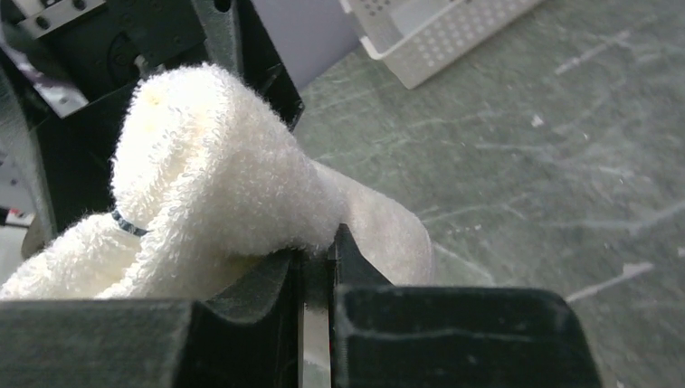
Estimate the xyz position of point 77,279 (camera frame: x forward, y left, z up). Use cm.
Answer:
(9.6, 6.5, -2.1)

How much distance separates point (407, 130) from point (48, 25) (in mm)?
413

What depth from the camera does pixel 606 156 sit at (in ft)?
1.224

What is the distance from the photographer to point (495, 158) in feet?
1.439

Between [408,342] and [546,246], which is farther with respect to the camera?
[546,246]

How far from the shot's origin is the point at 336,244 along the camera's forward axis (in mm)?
117

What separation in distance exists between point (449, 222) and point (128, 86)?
0.343m

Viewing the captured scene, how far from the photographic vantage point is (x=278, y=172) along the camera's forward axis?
0.095 metres

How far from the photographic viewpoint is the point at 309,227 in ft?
0.361

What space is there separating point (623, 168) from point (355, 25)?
38.7 cm

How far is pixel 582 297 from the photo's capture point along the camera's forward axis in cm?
33.7

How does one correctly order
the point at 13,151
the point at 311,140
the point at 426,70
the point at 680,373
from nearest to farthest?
1. the point at 13,151
2. the point at 680,373
3. the point at 426,70
4. the point at 311,140

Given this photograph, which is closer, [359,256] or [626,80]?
[359,256]

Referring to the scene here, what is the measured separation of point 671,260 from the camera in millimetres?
314

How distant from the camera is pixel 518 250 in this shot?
383 mm

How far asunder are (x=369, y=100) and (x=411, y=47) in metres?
0.120

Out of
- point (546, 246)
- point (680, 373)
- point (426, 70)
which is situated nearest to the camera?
point (680, 373)

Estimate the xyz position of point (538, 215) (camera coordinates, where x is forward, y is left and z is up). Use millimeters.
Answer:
(385, -192, -21)

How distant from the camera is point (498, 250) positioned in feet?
1.294

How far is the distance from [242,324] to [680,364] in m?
0.369

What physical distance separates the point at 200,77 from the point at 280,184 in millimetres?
33

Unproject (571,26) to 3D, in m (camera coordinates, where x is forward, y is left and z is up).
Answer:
(0.454, -0.269, 0.196)

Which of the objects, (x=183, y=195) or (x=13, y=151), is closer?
(x=183, y=195)
